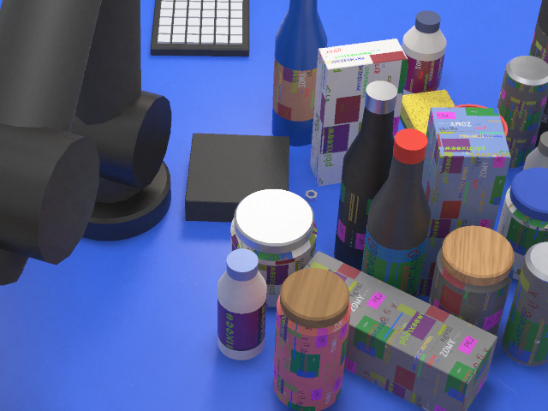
- Give me the range from the camera to the jar at (311, 339). Answer in a sentence.
- The jar at (311, 339) lies at roughly 39 in from the camera.
- Please tell me the depth of point (540, 333) as seen from the camera. Answer in a sentence.
- Point (540, 333) lies at roughly 43 in from the camera.
- depth of point (355, 112)
Answer in a sentence.
- In this image, the depth of point (355, 112) is roughly 49 in.
- Distance of the bottle at (424, 54) from the lens? Answer in a sentence.
- In this image, the depth of the bottle at (424, 54) is roughly 54 in.
- What distance is there between the bottle at (424, 54) and the box at (411, 343)? Answer in a sentence.
- The bottle at (424, 54) and the box at (411, 343) are 18 in apart.
- From the camera, how far is the box at (411, 343)? Answer in a sentence.
- The distance from the camera to the box at (411, 343) is 41 in.
- please estimate depth for point (304, 281)
Answer in a sentence.
- The range from the camera to point (304, 281) is 40 in.
- the depth at point (145, 173)? Answer in a sentence.
- Seen from the camera, point (145, 173) lies at a depth of 47 in.
